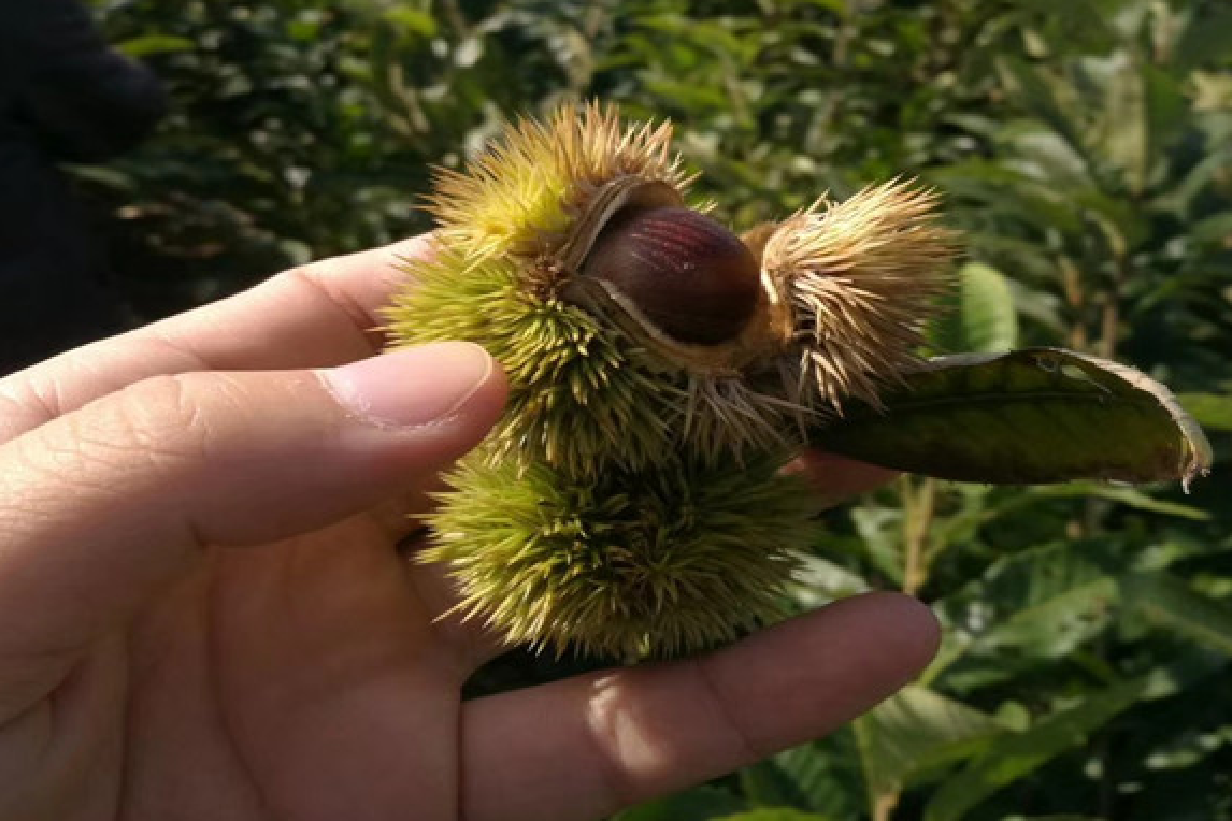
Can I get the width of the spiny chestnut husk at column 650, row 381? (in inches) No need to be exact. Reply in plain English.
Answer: I'd say 2 in.
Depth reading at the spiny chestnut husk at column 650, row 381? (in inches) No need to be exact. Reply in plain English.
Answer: Maybe 9 in.
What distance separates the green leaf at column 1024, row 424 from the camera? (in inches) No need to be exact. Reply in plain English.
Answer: Roughly 9 in.
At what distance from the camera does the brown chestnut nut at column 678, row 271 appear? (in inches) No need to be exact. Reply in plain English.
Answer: About 9 in from the camera.
